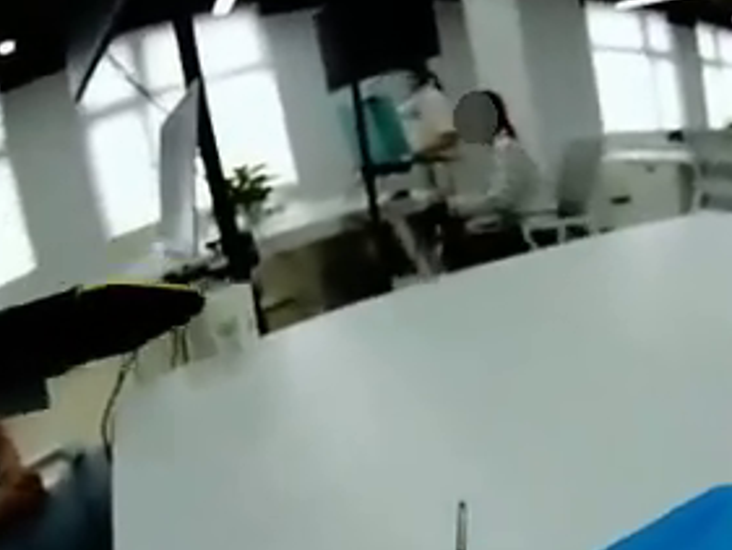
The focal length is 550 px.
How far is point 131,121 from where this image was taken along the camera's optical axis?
387.8cm

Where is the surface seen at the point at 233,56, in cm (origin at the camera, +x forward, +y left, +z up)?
(412.9, 109.2, 180.3)

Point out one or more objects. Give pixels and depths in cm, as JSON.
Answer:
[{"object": "white table", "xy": [392, 420], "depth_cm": 41.0}]

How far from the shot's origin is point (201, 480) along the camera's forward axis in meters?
0.383

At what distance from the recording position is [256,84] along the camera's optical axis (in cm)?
423.5

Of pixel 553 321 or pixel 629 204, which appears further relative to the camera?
pixel 629 204

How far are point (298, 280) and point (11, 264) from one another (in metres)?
2.356

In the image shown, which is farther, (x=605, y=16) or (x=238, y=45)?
(x=605, y=16)

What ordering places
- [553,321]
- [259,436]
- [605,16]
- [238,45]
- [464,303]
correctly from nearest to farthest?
[259,436], [553,321], [464,303], [238,45], [605,16]

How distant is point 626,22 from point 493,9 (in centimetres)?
209.3

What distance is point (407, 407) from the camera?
1.400 ft

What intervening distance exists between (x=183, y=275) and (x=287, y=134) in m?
3.865

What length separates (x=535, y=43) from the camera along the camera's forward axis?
3.689 meters

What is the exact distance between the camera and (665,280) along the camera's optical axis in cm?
62.0

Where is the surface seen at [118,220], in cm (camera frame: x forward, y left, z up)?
(390.5, 187.7, 50.0)

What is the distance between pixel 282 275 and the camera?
3.298m

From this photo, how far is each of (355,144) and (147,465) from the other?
1.612m

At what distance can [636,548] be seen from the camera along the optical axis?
0.163m
